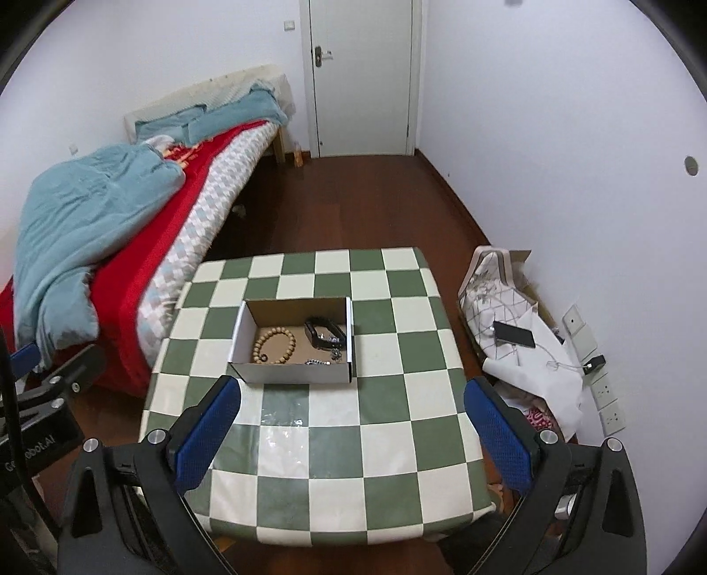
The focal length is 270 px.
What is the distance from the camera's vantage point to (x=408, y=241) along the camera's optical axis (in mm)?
1383

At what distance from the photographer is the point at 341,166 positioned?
2077 millimetres

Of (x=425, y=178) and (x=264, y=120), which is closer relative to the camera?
(x=264, y=120)

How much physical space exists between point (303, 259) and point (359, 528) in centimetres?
54.3

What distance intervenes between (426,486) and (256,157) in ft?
5.059

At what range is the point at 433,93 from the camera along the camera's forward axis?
5.111ft

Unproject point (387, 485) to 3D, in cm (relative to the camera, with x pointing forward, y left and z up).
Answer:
(31.4, -4.9, -25.8)

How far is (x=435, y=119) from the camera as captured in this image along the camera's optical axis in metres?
1.665

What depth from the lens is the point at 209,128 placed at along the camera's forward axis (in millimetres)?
1465

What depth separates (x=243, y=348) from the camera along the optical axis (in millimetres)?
419

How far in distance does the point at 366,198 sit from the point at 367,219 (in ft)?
0.871

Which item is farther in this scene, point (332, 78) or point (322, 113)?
point (322, 113)

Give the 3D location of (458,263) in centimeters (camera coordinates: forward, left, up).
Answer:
(127.4, -52.9, 18.1)

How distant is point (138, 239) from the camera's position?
2.056ft

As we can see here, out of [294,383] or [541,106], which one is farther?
[541,106]

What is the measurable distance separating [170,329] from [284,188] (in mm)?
1599

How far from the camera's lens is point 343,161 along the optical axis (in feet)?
7.046

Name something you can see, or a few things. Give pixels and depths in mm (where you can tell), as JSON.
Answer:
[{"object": "black band", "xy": [325, 332]}, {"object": "cardboard box", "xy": [294, 374], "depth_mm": 393}, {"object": "bead bracelet", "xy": [273, 347]}, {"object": "checkered table", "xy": [336, 451], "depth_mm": 350}]
